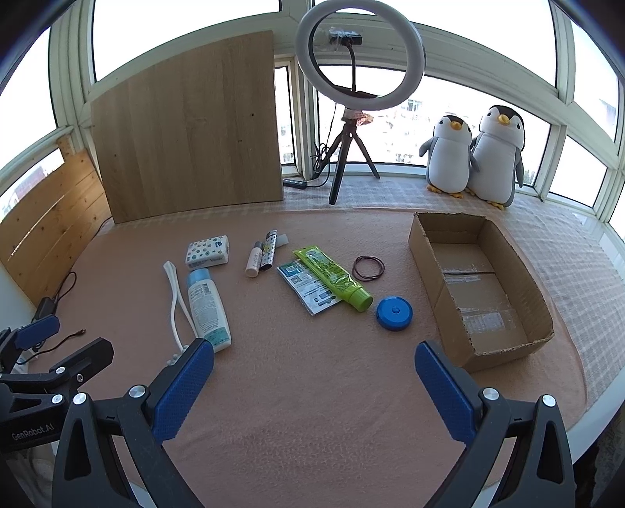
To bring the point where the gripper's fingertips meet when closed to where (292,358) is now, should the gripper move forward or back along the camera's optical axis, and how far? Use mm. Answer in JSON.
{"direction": "forward", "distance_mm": 152}

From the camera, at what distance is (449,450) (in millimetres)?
181

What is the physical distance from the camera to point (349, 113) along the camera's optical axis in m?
0.42

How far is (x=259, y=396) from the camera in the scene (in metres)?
0.25

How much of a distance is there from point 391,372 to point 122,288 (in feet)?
1.62

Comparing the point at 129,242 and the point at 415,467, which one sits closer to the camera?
the point at 415,467

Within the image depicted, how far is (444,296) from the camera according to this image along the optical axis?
10.70 inches

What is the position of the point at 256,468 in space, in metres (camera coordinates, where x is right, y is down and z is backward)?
(-0.061, 0.208, -0.186)

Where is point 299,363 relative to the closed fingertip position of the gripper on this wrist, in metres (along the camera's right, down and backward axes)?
(-0.018, 0.074, -0.148)

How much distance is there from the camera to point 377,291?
34.6 centimetres

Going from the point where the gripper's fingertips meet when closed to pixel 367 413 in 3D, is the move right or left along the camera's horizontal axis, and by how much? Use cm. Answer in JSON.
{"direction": "right", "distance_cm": 5.9}

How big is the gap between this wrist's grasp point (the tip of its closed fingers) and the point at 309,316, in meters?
0.20

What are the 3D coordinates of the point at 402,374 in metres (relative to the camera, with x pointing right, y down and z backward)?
(0.106, 0.123, -0.256)

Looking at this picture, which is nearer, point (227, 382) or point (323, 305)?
point (227, 382)

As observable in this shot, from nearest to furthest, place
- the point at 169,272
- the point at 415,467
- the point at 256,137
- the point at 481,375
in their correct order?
the point at 415,467
the point at 481,375
the point at 169,272
the point at 256,137

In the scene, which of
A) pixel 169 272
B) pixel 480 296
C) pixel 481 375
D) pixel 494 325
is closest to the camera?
pixel 481 375

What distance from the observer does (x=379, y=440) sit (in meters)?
0.20

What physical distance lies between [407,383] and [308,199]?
431 millimetres

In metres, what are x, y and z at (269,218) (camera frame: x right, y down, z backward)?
(-0.093, -0.112, -0.491)

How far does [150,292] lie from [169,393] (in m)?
0.39

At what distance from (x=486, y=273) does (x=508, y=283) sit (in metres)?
0.05

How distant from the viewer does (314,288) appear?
34.6 centimetres

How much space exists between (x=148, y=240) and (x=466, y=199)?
2.698ft

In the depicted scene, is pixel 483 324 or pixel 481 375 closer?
pixel 481 375

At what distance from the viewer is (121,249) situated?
464 mm

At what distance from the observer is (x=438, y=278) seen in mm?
290

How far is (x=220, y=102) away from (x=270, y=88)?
0.371 feet
